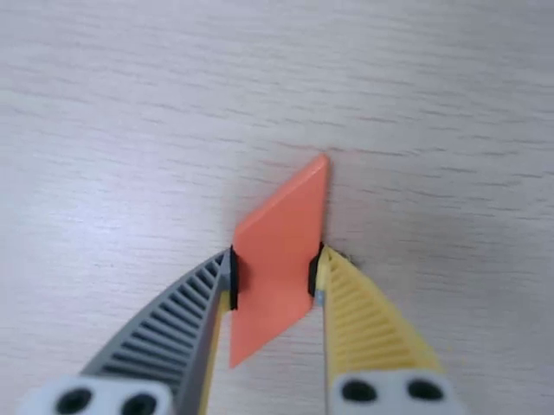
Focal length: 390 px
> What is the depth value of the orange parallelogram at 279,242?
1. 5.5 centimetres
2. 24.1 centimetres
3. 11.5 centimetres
3
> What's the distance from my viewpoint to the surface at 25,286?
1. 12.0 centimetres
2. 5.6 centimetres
1
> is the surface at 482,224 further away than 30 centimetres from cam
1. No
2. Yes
1
